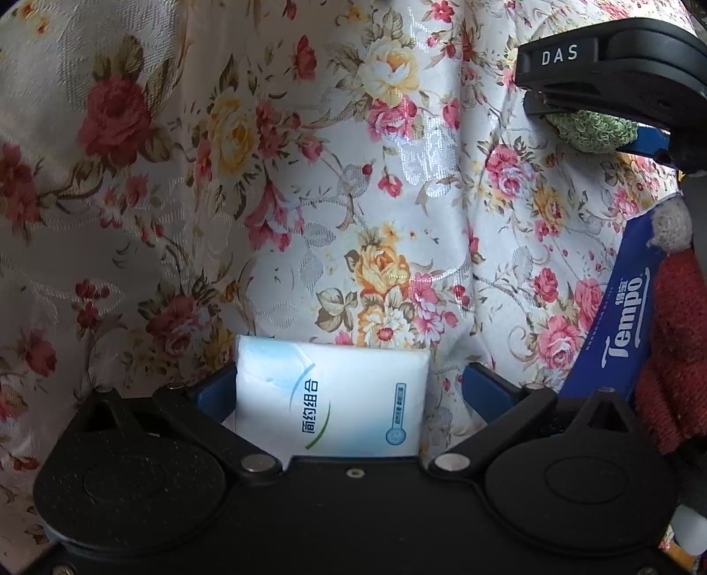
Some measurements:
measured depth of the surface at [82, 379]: 72mm
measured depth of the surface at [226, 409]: 102mm
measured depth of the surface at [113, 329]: 81mm
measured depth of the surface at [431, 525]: 43mm
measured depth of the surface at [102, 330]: 77mm
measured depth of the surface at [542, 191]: 143mm
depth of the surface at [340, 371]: 106mm
